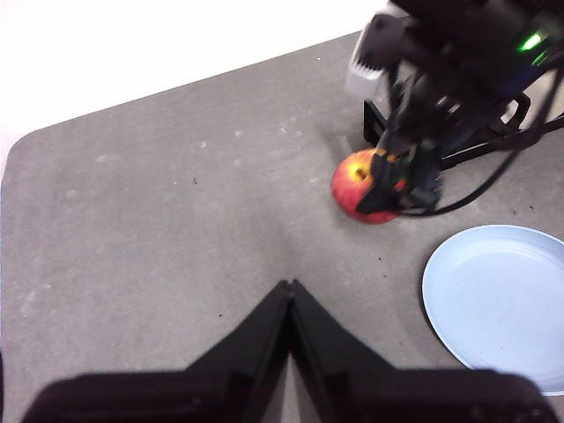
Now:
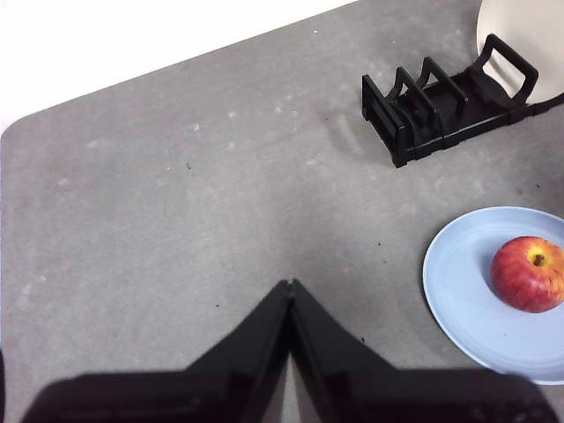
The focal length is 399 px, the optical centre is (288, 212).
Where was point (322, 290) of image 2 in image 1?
[323, 302]
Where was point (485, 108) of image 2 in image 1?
[480, 133]
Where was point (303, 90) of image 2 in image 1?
[307, 112]
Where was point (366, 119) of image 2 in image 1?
[367, 140]
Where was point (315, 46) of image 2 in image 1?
[319, 72]
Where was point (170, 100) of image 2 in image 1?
[178, 119]
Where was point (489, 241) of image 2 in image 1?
[487, 258]
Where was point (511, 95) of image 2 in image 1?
[505, 121]
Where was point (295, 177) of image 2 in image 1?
[299, 193]
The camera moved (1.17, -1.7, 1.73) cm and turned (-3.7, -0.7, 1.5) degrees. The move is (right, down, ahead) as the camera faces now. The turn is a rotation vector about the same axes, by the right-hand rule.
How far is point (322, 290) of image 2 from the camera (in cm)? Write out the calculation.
Match in image 1: (323, 302)
Lens distortion: small
Without the rotation = (323, 302) rotated by (3.7, 0.7, -1.5) degrees = (329, 274)
Parallax in y = 274 − 290 = -16 px
Pixels from centre = 274 − 212 = 62 px
Depth = (focal length × move down − pixels from centre × move ahead) ÷ parallax = (399 × (-1.7) − 62 × 1.73) ÷ (-16) = (-678.3 − 107.26) ÷ (-16) = -785.56 ÷ (-16) = 49.1 cm
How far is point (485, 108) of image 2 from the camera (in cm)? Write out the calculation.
Match in image 1: (480, 133)
Lens distortion: small
Without the rotation = (480, 133) rotated by (3.7, 0.7, -1.5) degrees = (487, 100)
Parallax in y = 100 − 108 = -8 px, too small to triangulate
Estimated depth ≈ 57.7 cm
